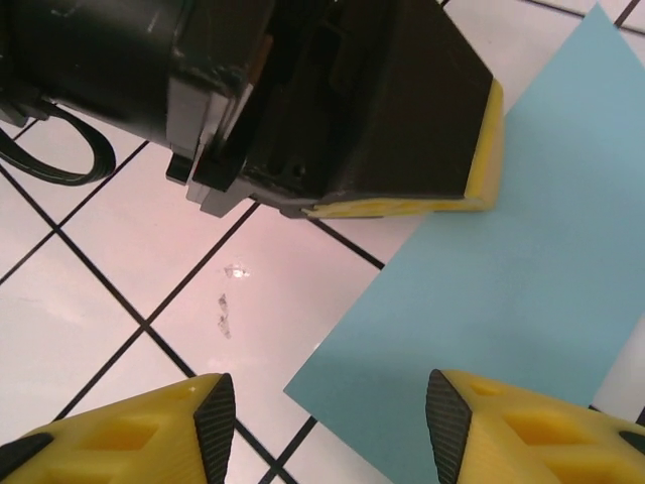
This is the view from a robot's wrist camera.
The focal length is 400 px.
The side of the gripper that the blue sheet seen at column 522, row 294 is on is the right.
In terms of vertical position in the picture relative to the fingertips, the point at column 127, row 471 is further down.
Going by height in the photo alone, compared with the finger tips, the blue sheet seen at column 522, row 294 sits higher.
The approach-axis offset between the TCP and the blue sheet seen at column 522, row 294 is 84 mm.
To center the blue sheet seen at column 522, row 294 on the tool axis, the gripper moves 89 mm right and 28 mm down.
